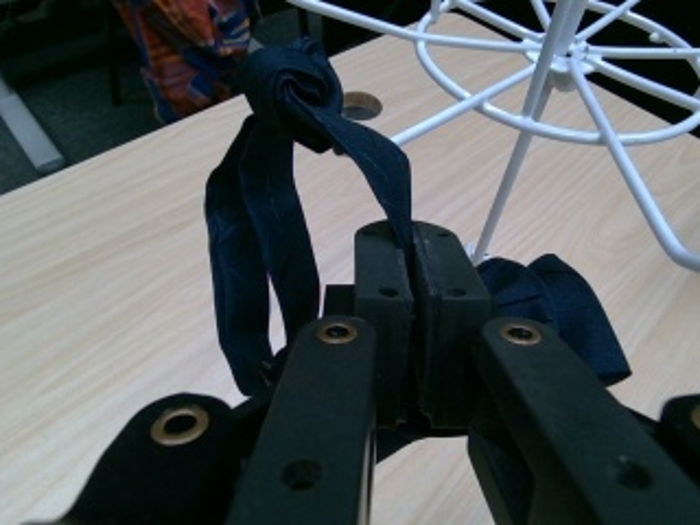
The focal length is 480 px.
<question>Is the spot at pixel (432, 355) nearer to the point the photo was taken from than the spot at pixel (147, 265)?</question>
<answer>Yes.</answer>
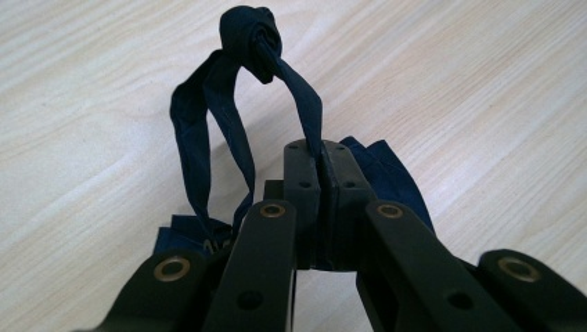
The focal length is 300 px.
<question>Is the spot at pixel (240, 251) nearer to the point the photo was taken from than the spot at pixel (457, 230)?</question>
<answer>Yes.</answer>
